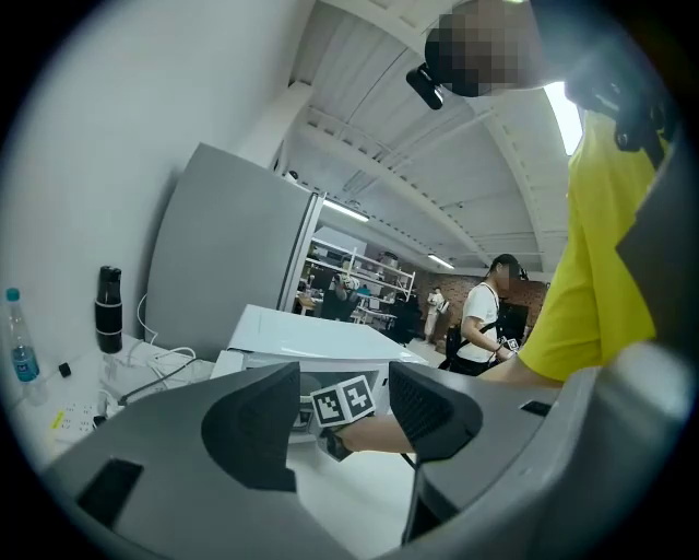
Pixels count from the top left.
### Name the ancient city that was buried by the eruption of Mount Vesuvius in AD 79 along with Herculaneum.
The city was Pompeii.

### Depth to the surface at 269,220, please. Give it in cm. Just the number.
56.2

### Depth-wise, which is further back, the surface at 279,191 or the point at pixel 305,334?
surface at 279,191

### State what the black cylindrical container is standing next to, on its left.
The black cylindrical container is standing to the right of a clear plastic bottle.

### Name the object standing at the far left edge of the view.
It is a clear plastic bottle with a blue cap.

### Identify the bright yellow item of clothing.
A yellow shirt

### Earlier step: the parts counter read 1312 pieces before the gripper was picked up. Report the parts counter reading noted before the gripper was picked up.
The parts counter read 1312 pieces.

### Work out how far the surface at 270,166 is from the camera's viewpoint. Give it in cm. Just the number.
110.7

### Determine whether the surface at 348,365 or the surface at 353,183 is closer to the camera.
surface at 348,365

